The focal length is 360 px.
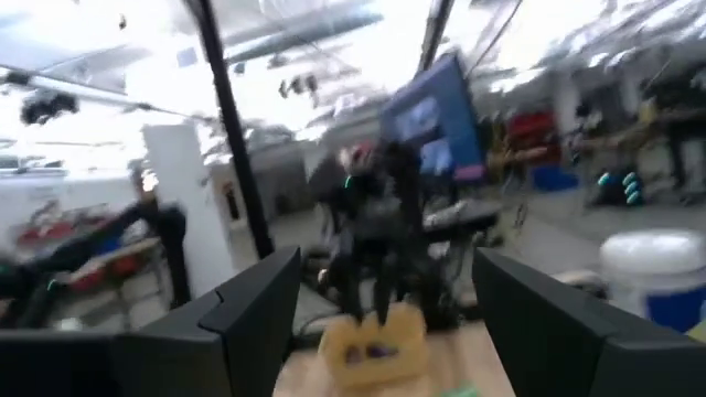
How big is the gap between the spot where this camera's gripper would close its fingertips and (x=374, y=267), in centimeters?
41.0

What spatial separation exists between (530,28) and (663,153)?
2280mm

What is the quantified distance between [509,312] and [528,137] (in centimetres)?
557.8

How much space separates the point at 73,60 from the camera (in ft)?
11.199

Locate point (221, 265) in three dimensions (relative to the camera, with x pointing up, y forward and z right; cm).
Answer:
(-71.4, 411.6, -153.0)

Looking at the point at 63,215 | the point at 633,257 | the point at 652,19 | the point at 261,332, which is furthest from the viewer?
the point at 652,19

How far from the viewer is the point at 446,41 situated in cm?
451.5

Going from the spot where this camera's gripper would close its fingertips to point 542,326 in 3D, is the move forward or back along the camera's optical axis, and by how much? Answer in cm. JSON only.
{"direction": "back", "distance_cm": 3.6}

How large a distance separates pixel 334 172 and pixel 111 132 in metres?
4.723

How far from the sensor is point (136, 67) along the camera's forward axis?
150.73 inches

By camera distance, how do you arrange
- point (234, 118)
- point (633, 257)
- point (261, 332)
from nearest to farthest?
point (261, 332) → point (633, 257) → point (234, 118)

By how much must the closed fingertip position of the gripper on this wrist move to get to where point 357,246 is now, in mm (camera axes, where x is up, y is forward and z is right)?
(-42, 392, -6)

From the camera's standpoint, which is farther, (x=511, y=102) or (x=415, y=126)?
(x=511, y=102)

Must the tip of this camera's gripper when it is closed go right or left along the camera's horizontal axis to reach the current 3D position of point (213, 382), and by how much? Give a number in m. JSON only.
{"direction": "left", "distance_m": 0.033}

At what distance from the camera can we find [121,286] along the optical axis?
4.606 m

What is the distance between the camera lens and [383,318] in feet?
1.566

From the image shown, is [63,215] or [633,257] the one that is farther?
[63,215]

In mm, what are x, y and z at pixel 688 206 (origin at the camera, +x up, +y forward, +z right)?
(-43, 4003, 3742)

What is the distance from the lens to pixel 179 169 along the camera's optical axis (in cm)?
398.6

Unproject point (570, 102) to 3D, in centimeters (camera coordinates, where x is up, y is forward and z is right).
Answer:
(136.3, 483.1, 292.0)

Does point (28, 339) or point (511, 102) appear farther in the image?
point (511, 102)

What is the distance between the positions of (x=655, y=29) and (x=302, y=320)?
18.306 ft

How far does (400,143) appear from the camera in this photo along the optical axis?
2.479 feet

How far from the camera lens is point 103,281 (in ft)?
14.326

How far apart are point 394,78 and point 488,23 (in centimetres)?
128.8

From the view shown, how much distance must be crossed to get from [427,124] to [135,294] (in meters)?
4.542

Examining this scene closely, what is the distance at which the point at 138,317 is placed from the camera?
3.967m
